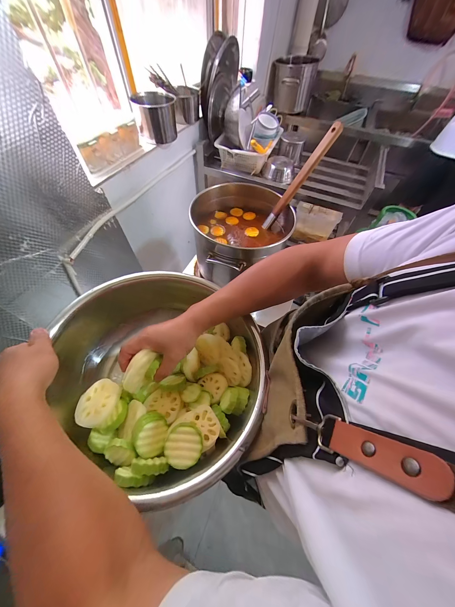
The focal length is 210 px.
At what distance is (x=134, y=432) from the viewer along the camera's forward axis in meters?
0.30

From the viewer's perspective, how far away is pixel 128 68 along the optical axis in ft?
2.59

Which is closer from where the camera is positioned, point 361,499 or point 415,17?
point 361,499

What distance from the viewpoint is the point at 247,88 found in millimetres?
1350

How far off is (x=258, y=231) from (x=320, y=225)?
2.121 ft

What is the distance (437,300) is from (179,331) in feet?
0.98

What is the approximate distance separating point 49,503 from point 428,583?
0.25 metres

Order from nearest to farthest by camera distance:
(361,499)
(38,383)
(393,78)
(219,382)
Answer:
(361,499) → (38,383) → (219,382) → (393,78)

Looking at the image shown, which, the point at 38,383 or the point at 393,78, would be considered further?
the point at 393,78

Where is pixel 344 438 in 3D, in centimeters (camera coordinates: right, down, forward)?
(8.3, 9.6, 14.7)

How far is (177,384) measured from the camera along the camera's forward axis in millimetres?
367

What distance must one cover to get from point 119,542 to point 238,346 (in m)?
0.28

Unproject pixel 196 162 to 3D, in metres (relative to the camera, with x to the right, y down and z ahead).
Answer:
(-0.174, -0.777, 1.186)

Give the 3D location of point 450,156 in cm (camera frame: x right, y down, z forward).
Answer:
(129.8, -85.5, 127.6)

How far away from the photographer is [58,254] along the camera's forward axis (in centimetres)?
68.8

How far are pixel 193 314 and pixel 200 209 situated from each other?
0.68 m

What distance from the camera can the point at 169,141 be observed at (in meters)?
0.93

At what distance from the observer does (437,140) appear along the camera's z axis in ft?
4.27

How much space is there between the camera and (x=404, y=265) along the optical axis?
0.21 metres

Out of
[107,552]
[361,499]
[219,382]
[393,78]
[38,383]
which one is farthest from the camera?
[393,78]

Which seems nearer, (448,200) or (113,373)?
(113,373)

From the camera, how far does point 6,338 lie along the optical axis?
0.62m

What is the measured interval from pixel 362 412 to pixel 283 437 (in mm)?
104
